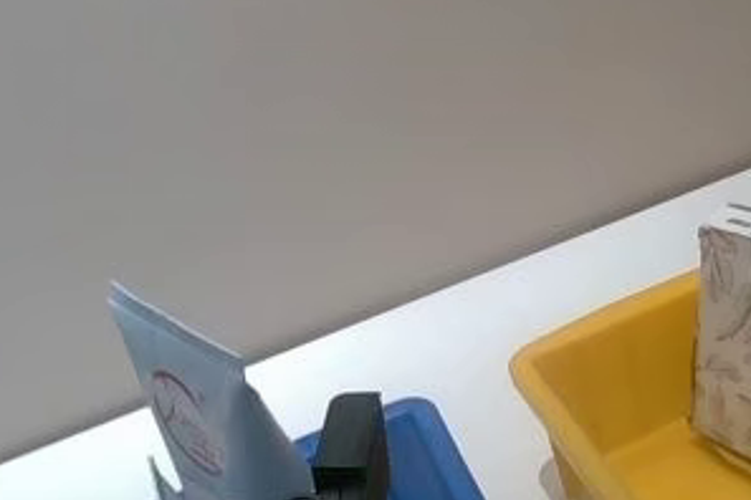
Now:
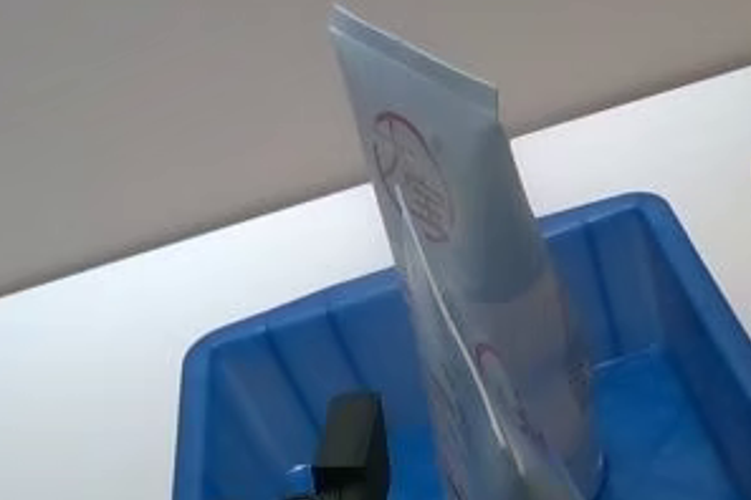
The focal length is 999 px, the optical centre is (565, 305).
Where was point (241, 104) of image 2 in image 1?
[48, 335]
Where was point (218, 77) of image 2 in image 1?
[24, 312]
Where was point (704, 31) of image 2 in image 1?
[481, 229]
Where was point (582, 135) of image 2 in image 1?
[379, 331]
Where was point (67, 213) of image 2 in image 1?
out of view
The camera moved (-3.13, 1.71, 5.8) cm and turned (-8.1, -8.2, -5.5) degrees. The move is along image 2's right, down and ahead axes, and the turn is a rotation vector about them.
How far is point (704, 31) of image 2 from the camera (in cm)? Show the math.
In image 1: (481, 229)
Lens distortion: small
Corrected for the turn = (481, 229) rotated by (8.1, 8.2, 5.5) degrees = (639, 84)
Parallax in x = 639 - 704 = -65 px
Pixels from centre = 639 - 565 = 74 px
Depth = (focal length * move right - pixels from centre * move ahead) / parallax = (999 * (-3.13) - 74 * 5.8) / (-65) = (-3126.87 - 429.2) / (-65) = -3556.07 / (-65) = 54.7 cm
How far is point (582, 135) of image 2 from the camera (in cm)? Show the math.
In image 1: (379, 331)
Lens distortion: small
Corrected for the turn = (379, 331) rotated by (8.1, 8.2, 5.5) degrees = (528, 179)
Parallax in x = 528 - 582 = -54 px
Pixels from centre = 528 - 565 = -37 px
Depth = (focal length * move right - pixels from centre * move ahead) / parallax = (999 * (-3.13) - (-37) * 5.8) / (-54) = (-3126.87 - (-214.6)) / (-54) = -2912.27 / (-54) = 53.9 cm
